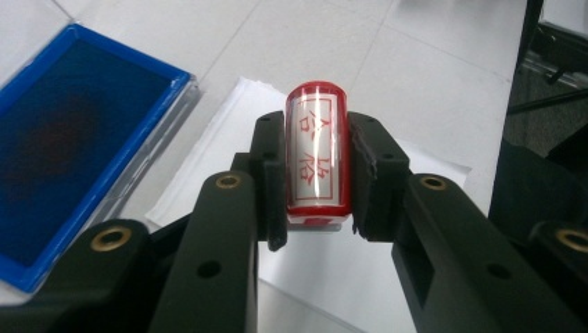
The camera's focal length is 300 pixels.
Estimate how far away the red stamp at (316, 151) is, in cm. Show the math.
Actual size ≈ 4.8 cm
Endpoints: (315, 81), (319, 225)
Size in the image = √((319 − 315)² + (225 − 81)²) = 144 px
Depth = focal length × actual size / size in the image = 300 × 4.8 / 144 = 10.0 cm
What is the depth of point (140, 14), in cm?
21.2
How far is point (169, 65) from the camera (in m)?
0.181
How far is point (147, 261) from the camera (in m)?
0.063
